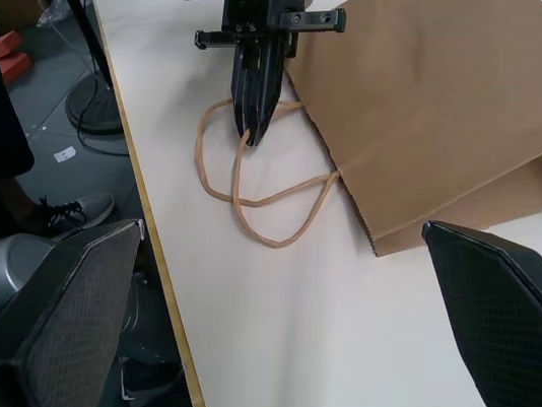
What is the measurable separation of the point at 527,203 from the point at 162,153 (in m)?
0.245

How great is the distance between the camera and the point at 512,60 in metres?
0.232

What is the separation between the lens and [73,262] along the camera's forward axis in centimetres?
6.9

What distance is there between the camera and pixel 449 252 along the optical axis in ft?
0.305

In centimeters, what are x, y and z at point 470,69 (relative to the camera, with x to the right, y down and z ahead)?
(12.1, -8.1, 24.4)

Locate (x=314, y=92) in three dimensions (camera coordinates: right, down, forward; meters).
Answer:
(0.034, -0.086, 0.311)

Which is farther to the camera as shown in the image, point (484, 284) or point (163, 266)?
point (163, 266)

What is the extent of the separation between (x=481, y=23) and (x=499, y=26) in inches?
0.45

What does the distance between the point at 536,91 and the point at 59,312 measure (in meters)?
0.248

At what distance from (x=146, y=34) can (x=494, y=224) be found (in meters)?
0.356

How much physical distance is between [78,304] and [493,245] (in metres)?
0.076

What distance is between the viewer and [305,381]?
20.6 cm

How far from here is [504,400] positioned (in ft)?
0.235

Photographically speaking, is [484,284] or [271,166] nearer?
[484,284]

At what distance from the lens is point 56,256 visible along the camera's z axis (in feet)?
0.241

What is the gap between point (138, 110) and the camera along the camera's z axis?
33.1cm

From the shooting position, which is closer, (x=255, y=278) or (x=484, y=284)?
(x=484, y=284)

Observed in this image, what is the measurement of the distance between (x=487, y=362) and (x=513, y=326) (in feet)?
0.038

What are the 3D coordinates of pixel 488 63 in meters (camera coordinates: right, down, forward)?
(0.129, -0.083, 0.239)

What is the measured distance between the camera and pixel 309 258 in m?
0.244

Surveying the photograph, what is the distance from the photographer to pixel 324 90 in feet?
1.002
